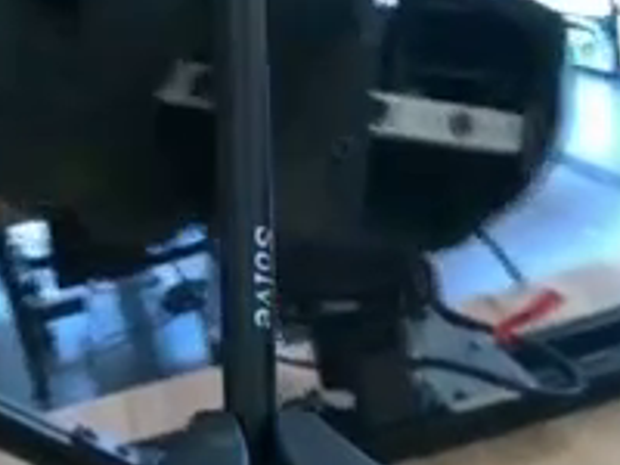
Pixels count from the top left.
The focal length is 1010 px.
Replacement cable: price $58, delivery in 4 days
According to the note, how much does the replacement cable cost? $58
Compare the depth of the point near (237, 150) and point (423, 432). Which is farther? Point (423, 432).
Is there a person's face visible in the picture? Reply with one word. No
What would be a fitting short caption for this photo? Blurry close-up of dark equipment
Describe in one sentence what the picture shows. A blurry close-up shows a dark upright post with pale lettering in front of bulky black equipment, with cables and a small red item nearby.
